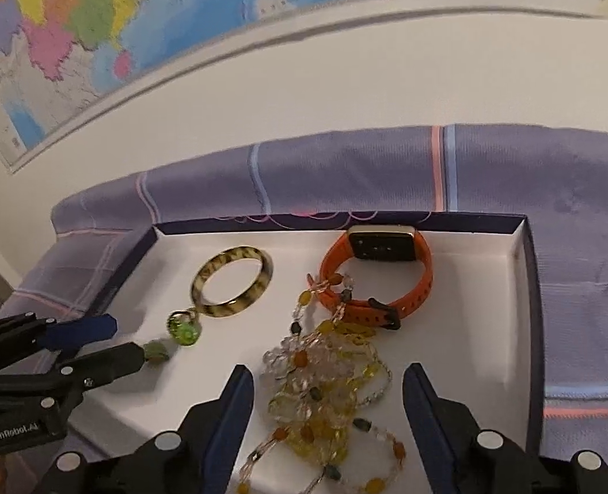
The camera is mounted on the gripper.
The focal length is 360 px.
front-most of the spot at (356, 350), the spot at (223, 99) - the spot at (356, 350)
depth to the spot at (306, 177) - 309 millimeters
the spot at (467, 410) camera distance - 81 millimeters
